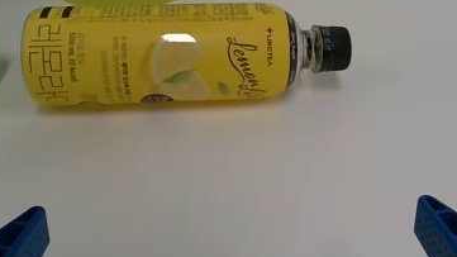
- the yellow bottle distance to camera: 298 millimetres.
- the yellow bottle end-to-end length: 205 millimetres.
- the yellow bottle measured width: 61 millimetres.
